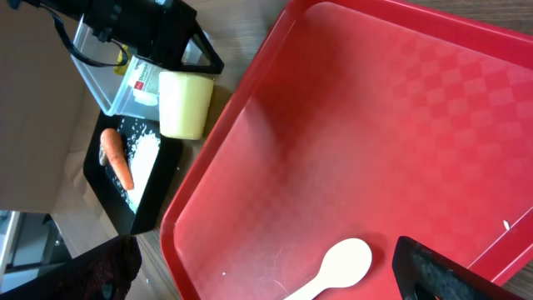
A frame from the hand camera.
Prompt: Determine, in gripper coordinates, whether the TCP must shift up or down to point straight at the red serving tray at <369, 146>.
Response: Down

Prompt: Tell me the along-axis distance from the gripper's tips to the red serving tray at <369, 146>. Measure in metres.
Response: 0.149 metres

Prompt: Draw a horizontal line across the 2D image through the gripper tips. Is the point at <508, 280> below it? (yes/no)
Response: Yes

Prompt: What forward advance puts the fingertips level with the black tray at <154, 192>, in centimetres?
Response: 27.7 centimetres

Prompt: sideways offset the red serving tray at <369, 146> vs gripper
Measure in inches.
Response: 3.7 inches right

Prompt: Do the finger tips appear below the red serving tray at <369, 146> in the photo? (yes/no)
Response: Yes

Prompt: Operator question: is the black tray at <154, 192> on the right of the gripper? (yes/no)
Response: No

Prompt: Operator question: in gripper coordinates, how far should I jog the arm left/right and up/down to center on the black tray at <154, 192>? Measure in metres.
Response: 0.171 metres left; 0.163 metres down

